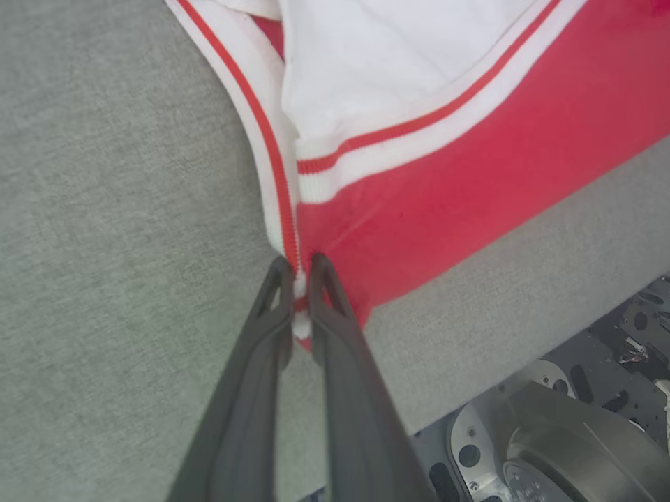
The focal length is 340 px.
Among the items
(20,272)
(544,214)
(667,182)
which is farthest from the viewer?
(667,182)

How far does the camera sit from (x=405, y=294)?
0.159 metres

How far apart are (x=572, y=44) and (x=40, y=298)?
0.262 metres

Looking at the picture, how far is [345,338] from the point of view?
0.074m

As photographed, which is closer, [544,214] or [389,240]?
[389,240]

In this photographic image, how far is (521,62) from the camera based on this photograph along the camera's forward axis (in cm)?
15.9

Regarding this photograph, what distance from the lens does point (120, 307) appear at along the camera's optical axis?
4.90 inches

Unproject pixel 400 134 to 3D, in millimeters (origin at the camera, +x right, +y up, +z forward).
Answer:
(28, 50, 144)

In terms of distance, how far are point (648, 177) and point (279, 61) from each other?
21.5cm

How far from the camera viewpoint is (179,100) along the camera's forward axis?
0.413 ft

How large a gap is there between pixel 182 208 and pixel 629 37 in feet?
0.794

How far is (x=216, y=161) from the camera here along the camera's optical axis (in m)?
0.130

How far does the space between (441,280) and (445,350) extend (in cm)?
3.5

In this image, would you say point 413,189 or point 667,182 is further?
point 667,182

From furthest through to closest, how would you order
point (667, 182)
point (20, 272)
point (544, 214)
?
point (667, 182) > point (544, 214) > point (20, 272)

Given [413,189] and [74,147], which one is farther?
[413,189]

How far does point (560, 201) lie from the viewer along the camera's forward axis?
17.7 cm

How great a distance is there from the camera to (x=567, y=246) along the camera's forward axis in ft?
0.605

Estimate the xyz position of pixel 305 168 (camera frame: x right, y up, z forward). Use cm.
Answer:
(-1.1, 3.1, 12.6)

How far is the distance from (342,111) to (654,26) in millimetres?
193

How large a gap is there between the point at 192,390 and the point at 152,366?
0.062ft

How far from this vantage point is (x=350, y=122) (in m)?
0.134

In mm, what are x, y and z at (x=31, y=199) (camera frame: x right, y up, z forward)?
(-111, 19, 114)
